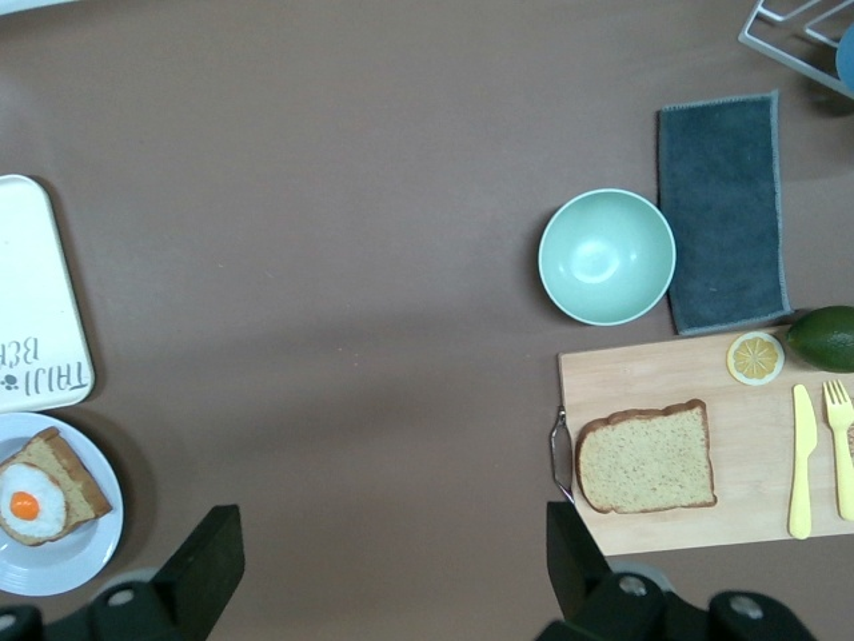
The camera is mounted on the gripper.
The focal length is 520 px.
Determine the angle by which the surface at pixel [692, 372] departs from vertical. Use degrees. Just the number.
90

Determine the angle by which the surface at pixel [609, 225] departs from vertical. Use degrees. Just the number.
61

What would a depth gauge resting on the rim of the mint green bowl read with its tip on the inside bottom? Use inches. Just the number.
1.5

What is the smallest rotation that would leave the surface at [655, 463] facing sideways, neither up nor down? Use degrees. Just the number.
84

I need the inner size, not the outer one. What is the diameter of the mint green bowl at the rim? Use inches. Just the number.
4.9

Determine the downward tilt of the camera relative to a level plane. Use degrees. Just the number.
83

